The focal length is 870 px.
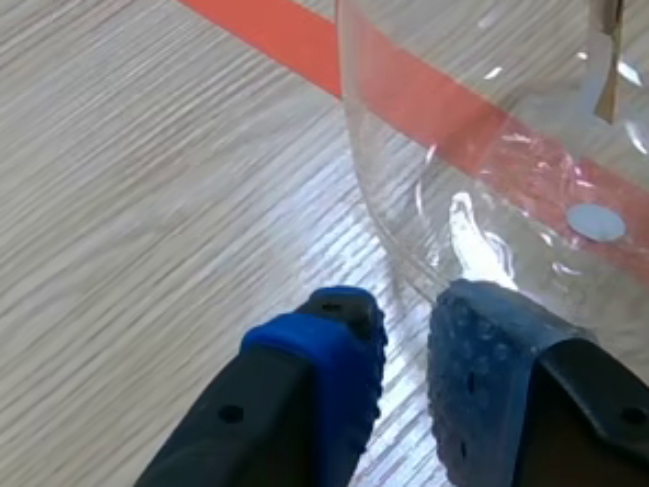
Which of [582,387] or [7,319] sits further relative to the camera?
[7,319]

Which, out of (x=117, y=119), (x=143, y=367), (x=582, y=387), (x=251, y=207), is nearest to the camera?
(x=582, y=387)

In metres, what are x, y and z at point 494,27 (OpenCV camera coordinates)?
(0.047, -0.059, 0.239)

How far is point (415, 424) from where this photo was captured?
16.1 cm

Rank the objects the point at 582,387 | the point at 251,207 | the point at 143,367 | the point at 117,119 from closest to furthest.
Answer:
the point at 582,387
the point at 143,367
the point at 251,207
the point at 117,119

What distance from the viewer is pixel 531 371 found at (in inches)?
4.37

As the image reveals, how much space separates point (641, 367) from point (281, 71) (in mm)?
123

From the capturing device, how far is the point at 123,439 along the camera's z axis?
0.173 meters

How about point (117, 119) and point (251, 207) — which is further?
point (117, 119)

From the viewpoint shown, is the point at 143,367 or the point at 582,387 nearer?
the point at 582,387

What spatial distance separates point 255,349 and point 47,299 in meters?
0.099

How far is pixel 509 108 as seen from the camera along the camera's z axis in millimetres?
229

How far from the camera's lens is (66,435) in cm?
17.6

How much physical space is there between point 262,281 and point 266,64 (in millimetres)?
73

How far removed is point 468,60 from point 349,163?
5.4cm

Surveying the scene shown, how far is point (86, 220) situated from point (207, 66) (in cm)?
5.7

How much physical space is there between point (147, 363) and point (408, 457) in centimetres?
6.1

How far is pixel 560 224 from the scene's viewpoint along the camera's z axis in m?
0.202

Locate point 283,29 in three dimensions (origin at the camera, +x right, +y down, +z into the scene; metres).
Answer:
(-0.011, -0.059, 0.244)

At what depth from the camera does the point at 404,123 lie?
218 mm

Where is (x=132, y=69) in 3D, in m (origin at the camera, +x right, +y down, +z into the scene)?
(-0.054, -0.049, 0.246)

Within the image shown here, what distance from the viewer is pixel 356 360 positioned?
0.406 feet

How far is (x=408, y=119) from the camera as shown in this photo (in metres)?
0.219
